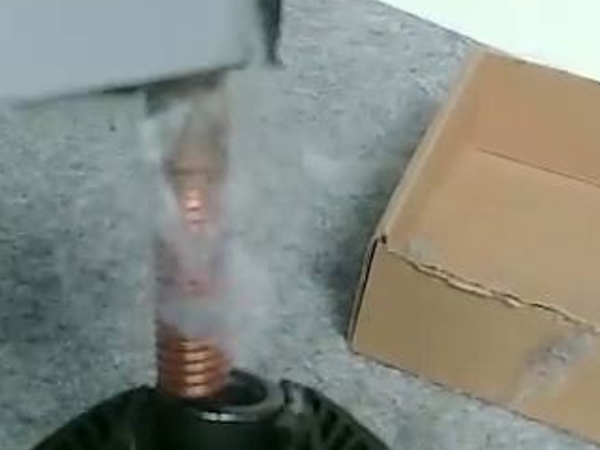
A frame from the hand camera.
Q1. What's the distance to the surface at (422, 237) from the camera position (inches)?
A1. The camera is 13.4 in from the surface at (422, 237).

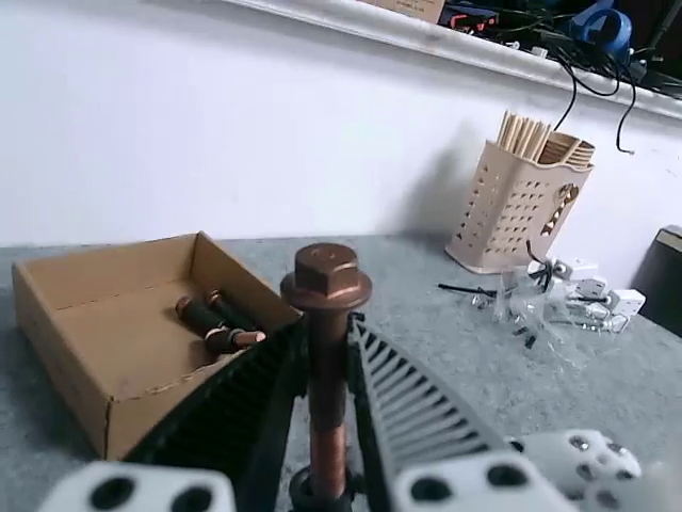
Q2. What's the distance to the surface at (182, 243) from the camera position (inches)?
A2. The camera is 16.7 in from the surface at (182, 243).

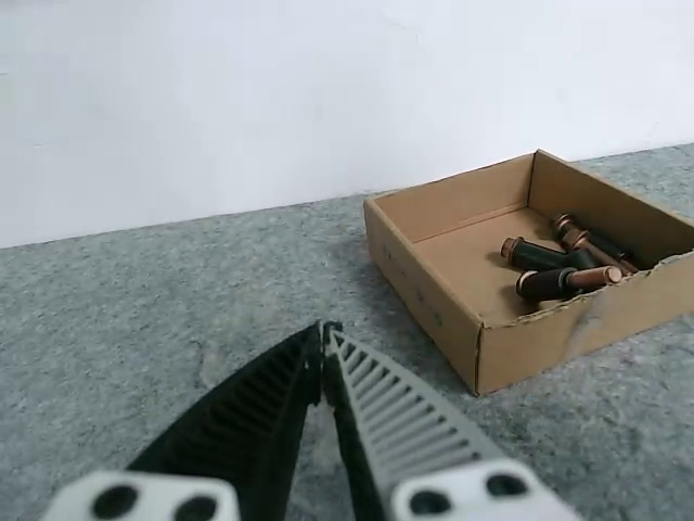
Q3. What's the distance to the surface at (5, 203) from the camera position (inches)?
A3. The camera is 17.9 in from the surface at (5, 203).

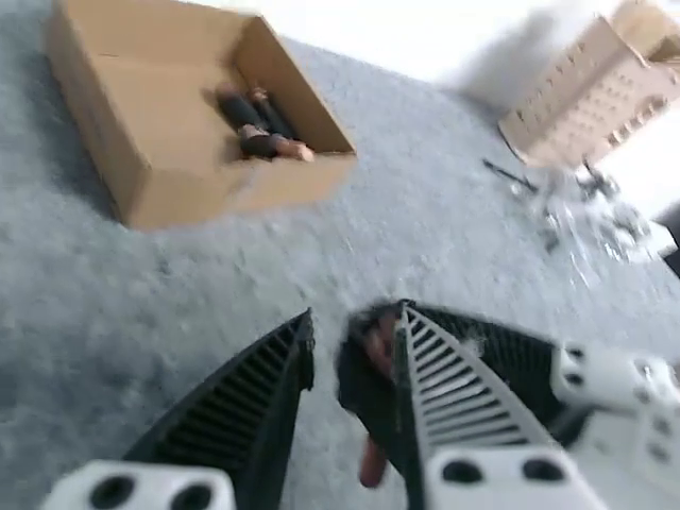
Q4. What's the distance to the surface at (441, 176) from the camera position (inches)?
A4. The camera is 17.9 in from the surface at (441, 176).

